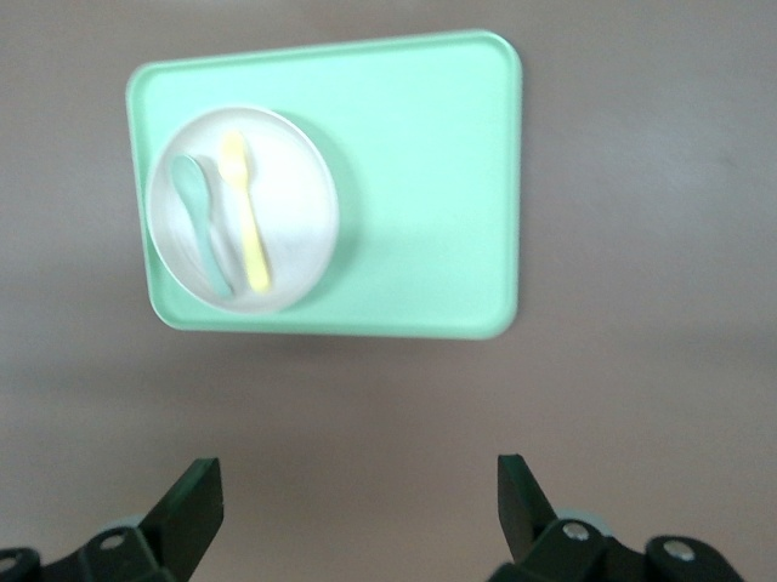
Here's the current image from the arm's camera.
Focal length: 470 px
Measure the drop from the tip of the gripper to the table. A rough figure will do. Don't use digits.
twenty-nine centimetres

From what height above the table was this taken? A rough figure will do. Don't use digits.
forty-three centimetres

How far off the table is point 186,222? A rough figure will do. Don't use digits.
two centimetres

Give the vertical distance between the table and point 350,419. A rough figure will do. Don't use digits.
zero centimetres

